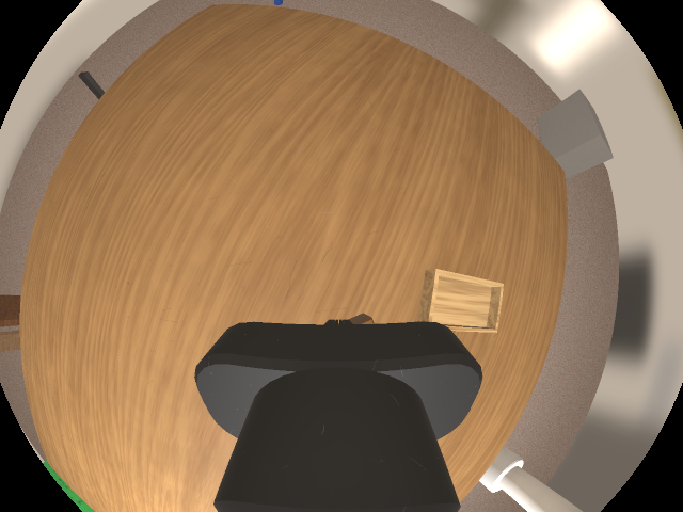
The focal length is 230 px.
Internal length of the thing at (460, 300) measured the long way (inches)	4
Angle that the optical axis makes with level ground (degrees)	78
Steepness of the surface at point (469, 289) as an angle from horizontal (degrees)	1
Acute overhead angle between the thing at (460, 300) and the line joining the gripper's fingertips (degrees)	11
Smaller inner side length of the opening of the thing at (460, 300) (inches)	2
